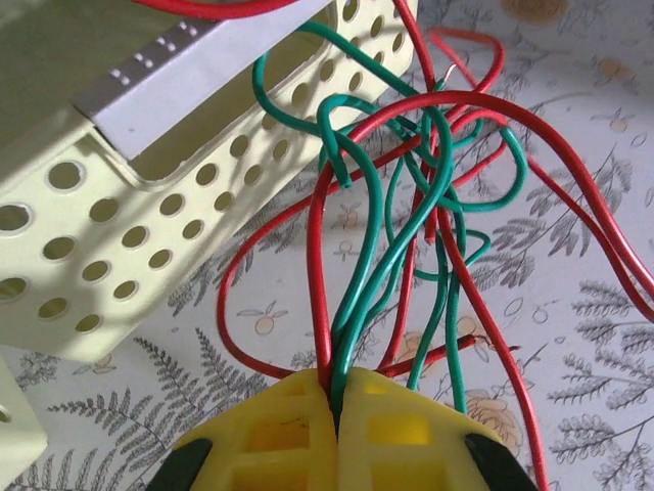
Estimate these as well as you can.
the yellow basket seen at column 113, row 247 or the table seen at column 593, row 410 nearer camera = The yellow basket
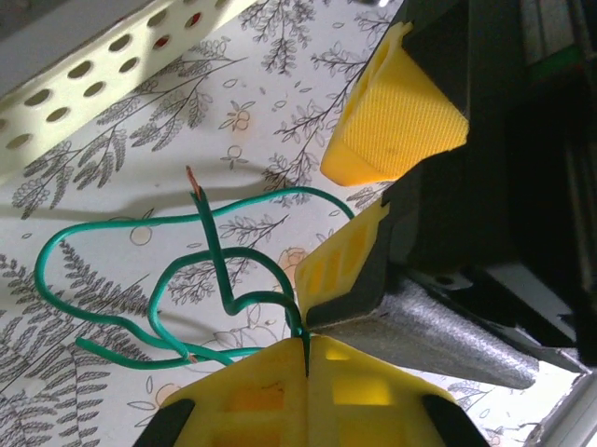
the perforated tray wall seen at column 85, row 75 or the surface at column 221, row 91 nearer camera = The perforated tray wall seen at column 85, row 75
